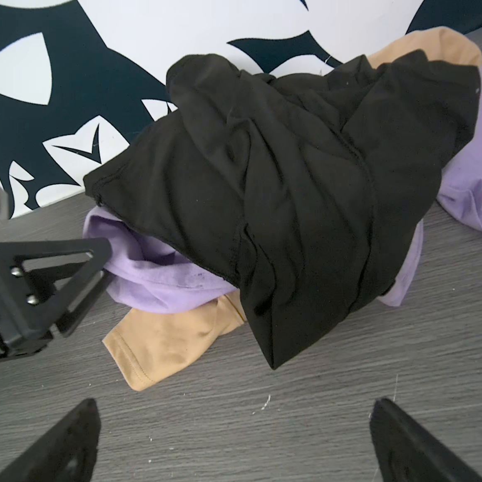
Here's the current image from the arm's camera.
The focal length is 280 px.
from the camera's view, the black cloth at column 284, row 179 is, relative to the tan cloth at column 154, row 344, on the right.
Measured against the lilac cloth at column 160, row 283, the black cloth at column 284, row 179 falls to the right in the image.
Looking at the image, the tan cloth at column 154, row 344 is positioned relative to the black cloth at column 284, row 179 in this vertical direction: down.
